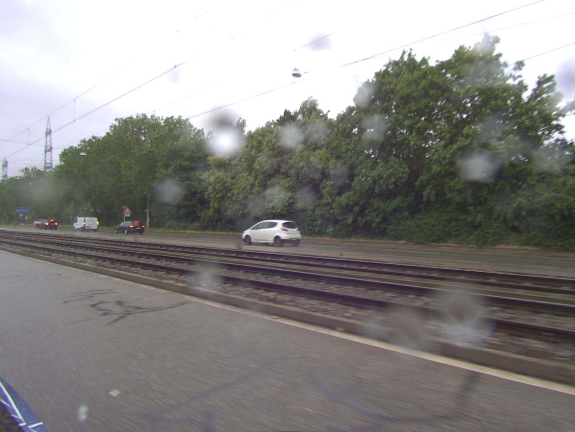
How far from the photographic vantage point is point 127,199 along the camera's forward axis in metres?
55.1

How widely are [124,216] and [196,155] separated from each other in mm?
18427

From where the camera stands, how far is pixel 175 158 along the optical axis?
44.5 m

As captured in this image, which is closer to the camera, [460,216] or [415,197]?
[460,216]

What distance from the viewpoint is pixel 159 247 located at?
2035 centimetres

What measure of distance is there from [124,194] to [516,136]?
50.4m

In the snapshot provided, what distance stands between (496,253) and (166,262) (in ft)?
55.6

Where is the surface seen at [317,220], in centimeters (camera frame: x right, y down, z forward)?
(244, 33, 2935)

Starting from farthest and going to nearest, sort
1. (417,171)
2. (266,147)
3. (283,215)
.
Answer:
1. (266,147)
2. (283,215)
3. (417,171)

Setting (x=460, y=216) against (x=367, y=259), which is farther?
(x=460, y=216)

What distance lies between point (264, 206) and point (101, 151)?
37.8m

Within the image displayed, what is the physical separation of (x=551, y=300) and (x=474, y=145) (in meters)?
16.0

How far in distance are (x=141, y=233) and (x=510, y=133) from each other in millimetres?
34402

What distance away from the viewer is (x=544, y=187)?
65.9 feet

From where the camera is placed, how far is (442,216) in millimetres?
21581

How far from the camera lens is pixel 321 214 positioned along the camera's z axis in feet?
94.4

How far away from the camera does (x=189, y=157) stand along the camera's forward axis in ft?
142

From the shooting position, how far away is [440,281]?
905 centimetres

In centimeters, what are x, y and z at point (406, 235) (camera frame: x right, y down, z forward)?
(770, 120, 2313)

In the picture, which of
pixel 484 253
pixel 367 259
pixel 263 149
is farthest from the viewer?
pixel 263 149

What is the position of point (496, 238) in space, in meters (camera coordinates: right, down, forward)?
(11.45, 1.19, 19.52)

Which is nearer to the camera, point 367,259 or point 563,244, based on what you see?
point 367,259

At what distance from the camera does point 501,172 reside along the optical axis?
66.7ft
